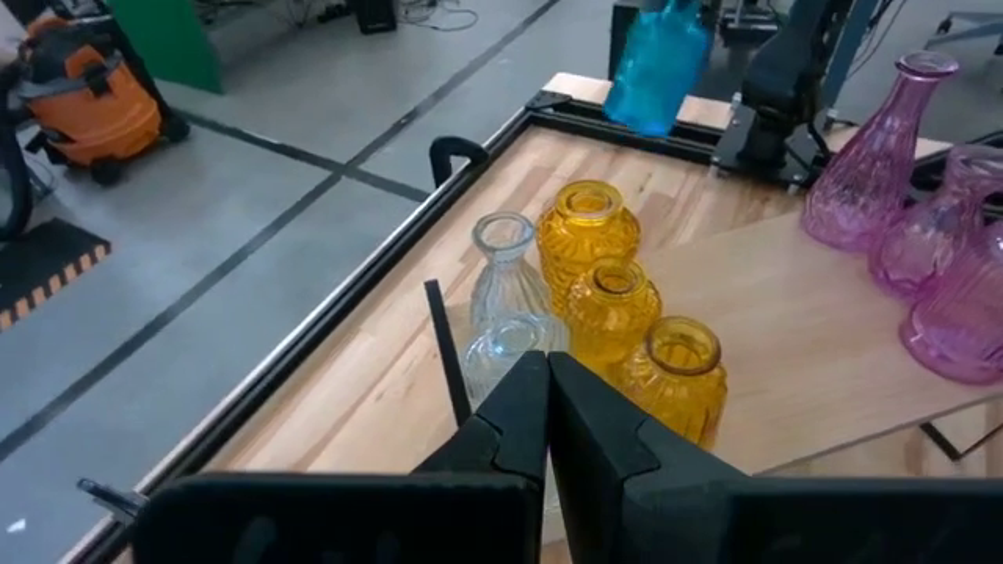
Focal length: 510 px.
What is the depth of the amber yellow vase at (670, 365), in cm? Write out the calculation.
Real size: about 5.3 cm
Edge pixels: (641, 345), (725, 403)
Apparent size = sqrt((725 - 641)^2 + (403 - 345)^2) = 102 px
Distance from the camera = focal length * real size / apparent size = 510 * 5.3 / 102 = 26.5 cm
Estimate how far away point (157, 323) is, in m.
1.79
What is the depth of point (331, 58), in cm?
314.8
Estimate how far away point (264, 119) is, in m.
2.70
